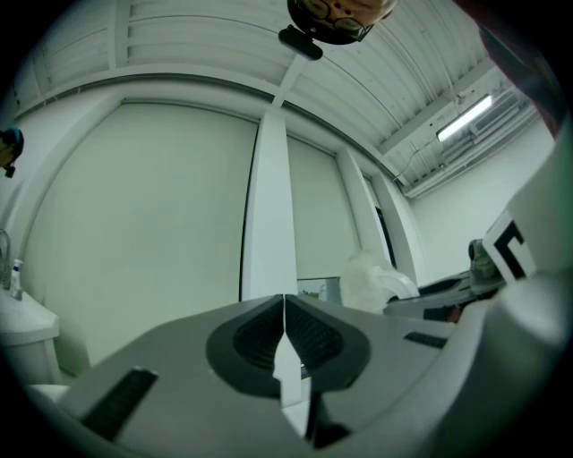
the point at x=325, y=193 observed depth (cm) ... 115.2
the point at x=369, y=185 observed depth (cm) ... 172.2
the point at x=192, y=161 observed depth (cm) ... 68.8
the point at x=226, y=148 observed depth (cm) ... 83.4
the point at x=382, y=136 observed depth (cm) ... 139.4
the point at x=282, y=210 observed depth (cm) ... 72.2
